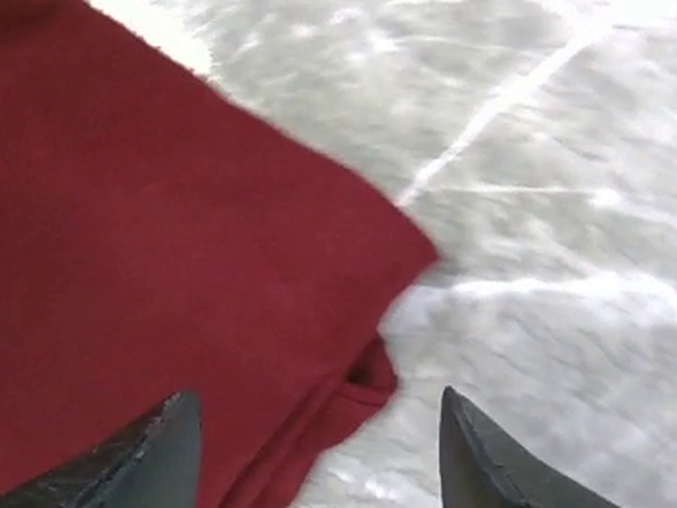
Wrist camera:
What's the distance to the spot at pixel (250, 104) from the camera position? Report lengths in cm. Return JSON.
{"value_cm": 22}
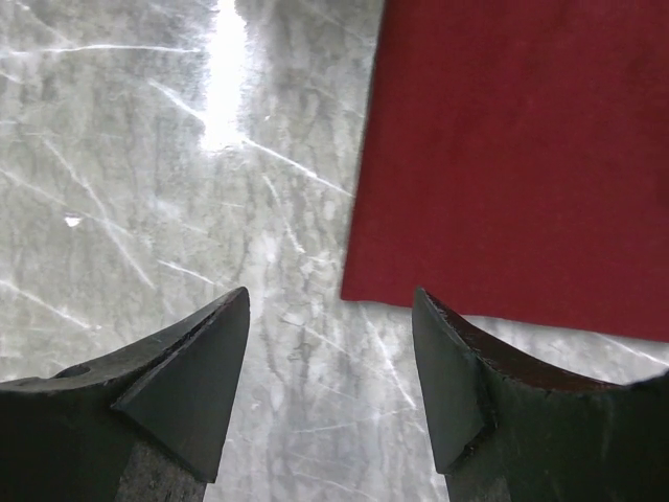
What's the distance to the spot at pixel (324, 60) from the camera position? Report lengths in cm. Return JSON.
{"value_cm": 22}
